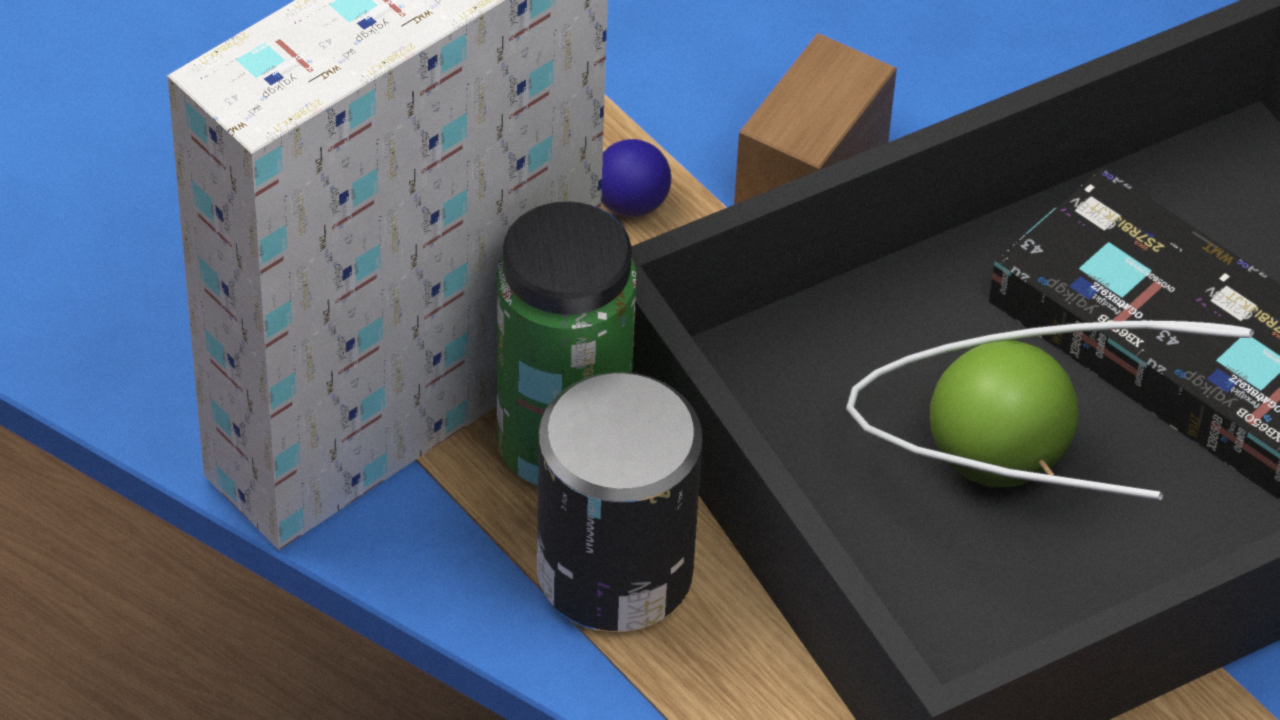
- what is distance of the block at <815, 117> to the camera
1) 6.6 feet 2) 11.9 feet
- 1
- Can you estimate how far the can at <617, 501> is from the jar at <558, 316>?
1) 0.7 feet 2) 0.1 feet 3) 0.3 feet
- 3
- Report the depth value at the jar at <558, 316>.
1) 10.2 feet 2) 6.0 feet
- 2
- What's the camera's distance to the can at <617, 501>?
1) 5.9 feet 2) 3.3 feet
- 1
